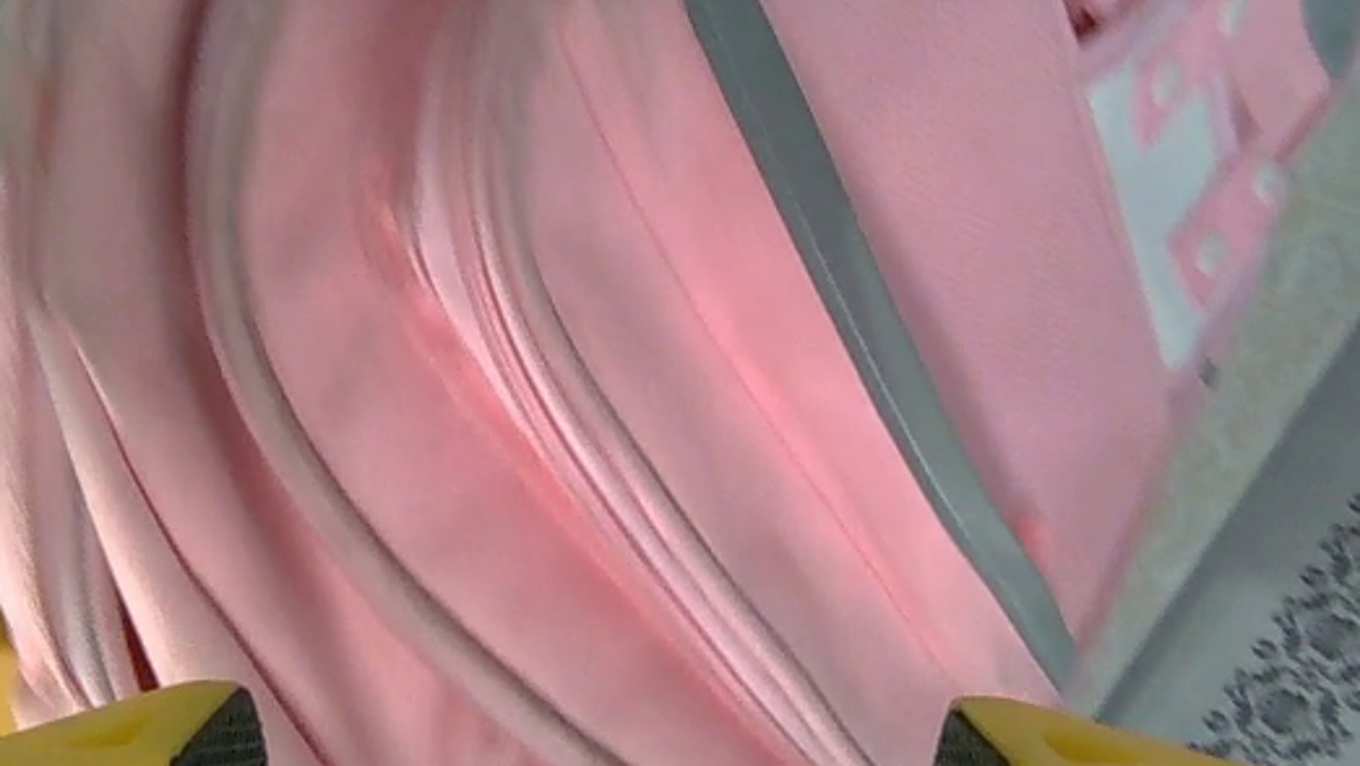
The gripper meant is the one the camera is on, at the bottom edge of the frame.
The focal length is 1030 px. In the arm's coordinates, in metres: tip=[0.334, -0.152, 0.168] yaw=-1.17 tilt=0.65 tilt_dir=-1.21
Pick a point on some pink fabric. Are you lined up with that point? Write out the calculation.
Pink fabric: pixel (558, 256)
Where the gripper would land if lowered vertically: (263, 394)
Error right in the picture ≈ 0.045 m
Error up in the picture ≈ 0.016 m
Picture right, in the arm's axes = (cos(yaw), sin(yaw)) = (cos(-1.17), sin(-1.17)) = (0.390, -0.921)
Picture up, in the arm's axes = (-sin(yaw), cos(yaw)) = (0.921, 0.390)
Move = error right × picture right + error up × picture up = 0.045 × (0.390, -0.921) + 0.016 × (0.921, 0.390) = (0.032, -0.035) m
Target = tip + move = (0.334, -0.152) + (0.032, -0.035) = (0.366, -0.187) m
Length of the move = √(0.032² + (-0.035)²) = 0.047 m
Lined up (within 0.02 m)? 0.047 ≥ 0.02, so no
